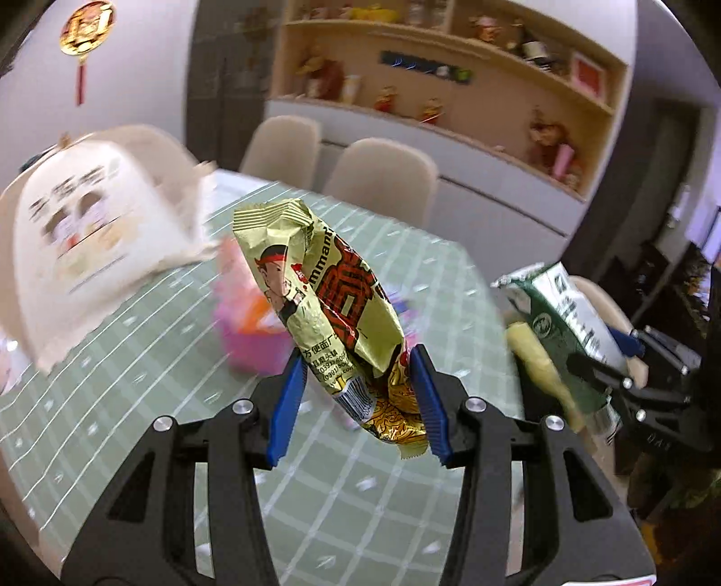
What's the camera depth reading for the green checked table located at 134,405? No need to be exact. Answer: about 22 cm
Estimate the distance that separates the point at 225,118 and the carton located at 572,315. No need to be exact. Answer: about 188 cm
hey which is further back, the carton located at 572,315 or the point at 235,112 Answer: the point at 235,112
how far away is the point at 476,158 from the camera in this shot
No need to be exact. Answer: about 102 cm
